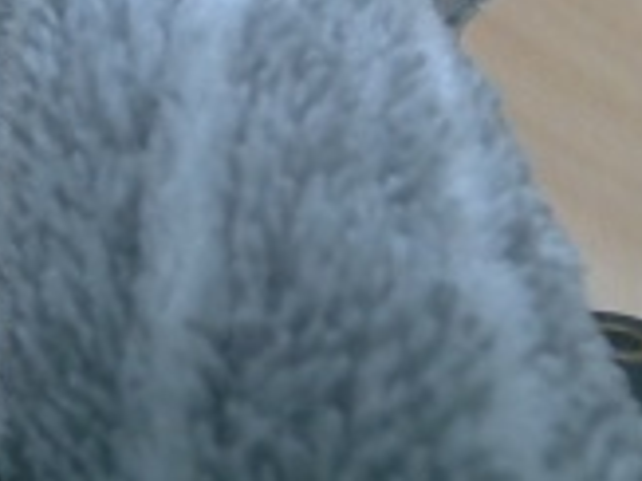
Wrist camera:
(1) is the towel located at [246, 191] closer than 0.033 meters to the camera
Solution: No.
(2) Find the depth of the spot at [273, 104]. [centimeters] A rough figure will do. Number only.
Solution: 7
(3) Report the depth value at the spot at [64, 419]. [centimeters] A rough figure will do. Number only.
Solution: 6
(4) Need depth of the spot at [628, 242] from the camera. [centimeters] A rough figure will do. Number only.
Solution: 25
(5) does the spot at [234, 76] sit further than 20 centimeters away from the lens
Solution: No.
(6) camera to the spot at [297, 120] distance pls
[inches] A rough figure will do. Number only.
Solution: 3
